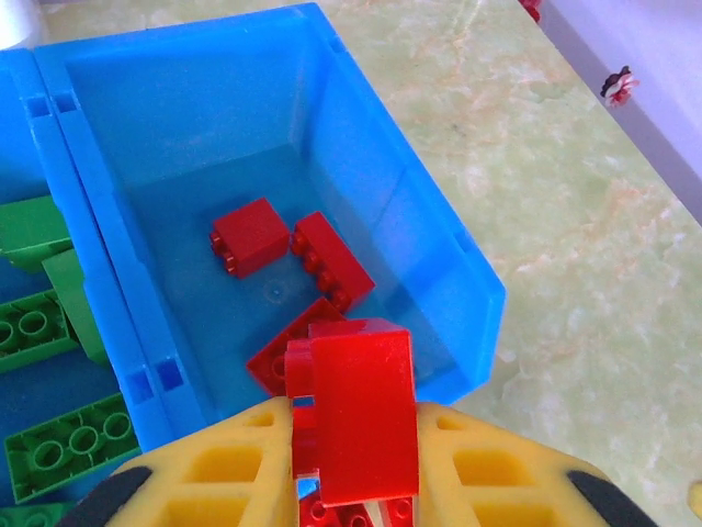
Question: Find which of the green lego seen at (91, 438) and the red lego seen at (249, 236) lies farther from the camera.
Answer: The red lego.

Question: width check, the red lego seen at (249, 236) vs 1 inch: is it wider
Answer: Yes.

